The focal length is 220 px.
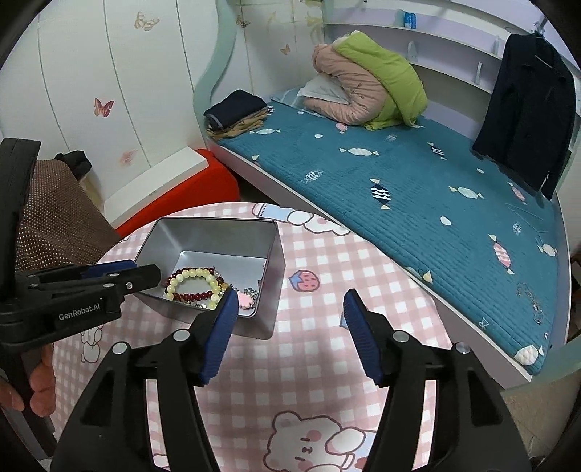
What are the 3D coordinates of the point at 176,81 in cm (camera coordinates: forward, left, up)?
(90.0, 62.6, 85.1)

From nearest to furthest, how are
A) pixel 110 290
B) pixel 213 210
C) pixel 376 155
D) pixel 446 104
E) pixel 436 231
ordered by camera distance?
pixel 110 290 < pixel 213 210 < pixel 436 231 < pixel 376 155 < pixel 446 104

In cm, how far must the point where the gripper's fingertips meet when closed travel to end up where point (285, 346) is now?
9.2

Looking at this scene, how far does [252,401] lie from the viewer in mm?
160

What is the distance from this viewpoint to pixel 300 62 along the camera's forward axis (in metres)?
1.29

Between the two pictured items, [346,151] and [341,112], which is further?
[341,112]

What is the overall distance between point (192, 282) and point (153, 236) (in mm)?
70

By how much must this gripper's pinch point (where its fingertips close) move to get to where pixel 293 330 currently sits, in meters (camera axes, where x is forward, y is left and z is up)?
(0.073, -0.002, -0.054)

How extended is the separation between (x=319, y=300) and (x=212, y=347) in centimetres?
15.7

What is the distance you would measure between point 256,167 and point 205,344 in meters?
0.92

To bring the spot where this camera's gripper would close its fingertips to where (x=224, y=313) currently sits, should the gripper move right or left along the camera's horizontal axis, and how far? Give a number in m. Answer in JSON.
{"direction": "left", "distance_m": 0.031}

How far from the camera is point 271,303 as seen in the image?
189 millimetres

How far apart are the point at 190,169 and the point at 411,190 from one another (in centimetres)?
99.5

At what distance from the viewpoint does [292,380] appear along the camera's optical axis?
171 millimetres

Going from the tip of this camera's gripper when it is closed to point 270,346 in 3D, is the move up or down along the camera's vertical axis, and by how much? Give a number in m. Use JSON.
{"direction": "down", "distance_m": 0.068}

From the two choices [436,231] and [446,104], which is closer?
[436,231]

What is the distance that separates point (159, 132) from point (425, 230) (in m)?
1.36

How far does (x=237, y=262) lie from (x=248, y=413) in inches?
6.56

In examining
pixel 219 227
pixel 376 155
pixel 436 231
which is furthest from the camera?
pixel 376 155

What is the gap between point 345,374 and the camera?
169mm

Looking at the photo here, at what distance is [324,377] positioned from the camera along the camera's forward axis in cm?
17.0

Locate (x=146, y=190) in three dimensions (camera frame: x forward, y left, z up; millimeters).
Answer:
(949, 728, 232)

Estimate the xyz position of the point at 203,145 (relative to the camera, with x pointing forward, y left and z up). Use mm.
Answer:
(1266, 550, 579)

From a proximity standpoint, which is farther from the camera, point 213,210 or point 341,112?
point 341,112

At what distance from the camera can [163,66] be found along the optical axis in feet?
2.58

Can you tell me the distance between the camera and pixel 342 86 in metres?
0.99

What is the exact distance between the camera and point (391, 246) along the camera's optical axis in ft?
1.90
